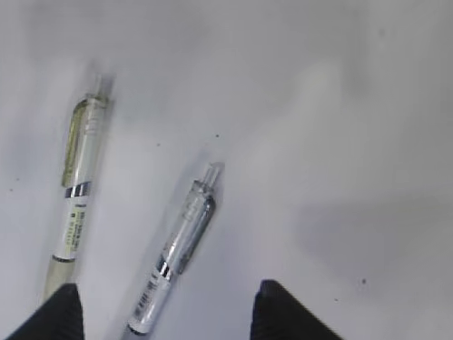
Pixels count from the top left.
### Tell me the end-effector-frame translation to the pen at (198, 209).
0.019 metres to the right, then 0.021 metres down, then 0.098 metres forward

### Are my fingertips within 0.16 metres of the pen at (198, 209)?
yes

